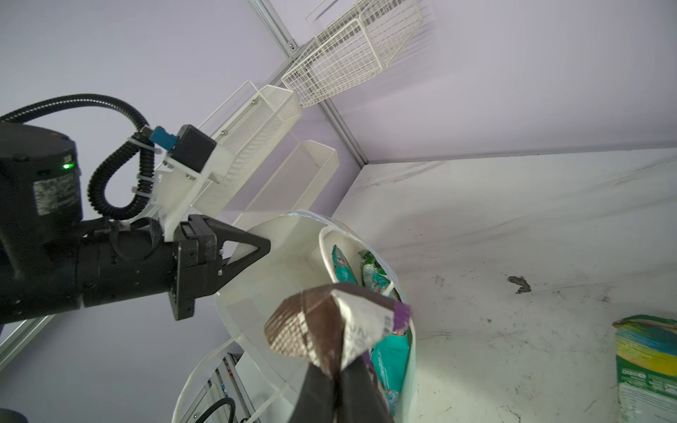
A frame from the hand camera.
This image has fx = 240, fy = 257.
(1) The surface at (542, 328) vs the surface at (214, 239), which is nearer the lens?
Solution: the surface at (214, 239)
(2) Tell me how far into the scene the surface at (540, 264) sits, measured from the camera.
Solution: approx. 372 mm
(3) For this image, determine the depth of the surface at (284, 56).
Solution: approx. 693 mm
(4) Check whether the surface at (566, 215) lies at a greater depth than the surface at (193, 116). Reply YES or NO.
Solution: NO
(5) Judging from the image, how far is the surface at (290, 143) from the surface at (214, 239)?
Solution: approx. 543 mm
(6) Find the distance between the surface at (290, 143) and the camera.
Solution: approx. 716 mm
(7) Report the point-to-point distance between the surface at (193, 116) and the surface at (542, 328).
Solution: approx. 755 mm
